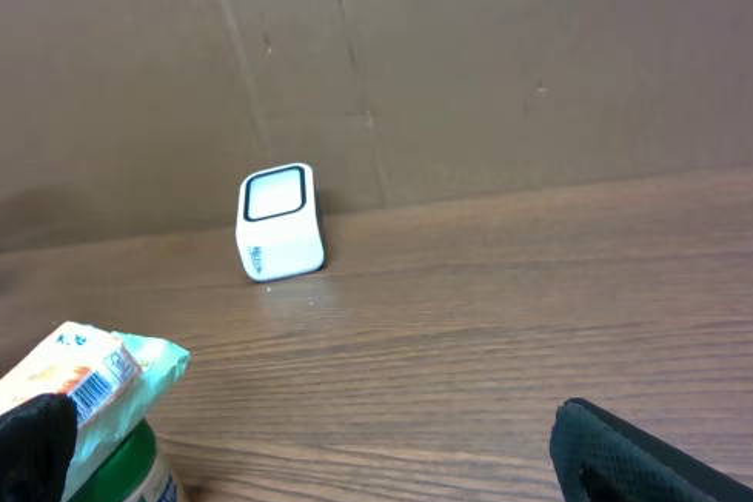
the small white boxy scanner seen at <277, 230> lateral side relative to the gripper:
left
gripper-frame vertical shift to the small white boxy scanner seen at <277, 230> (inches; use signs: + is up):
-5.6
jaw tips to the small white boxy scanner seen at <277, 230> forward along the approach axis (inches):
16.3
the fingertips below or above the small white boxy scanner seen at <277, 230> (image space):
below
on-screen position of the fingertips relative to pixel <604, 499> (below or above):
above
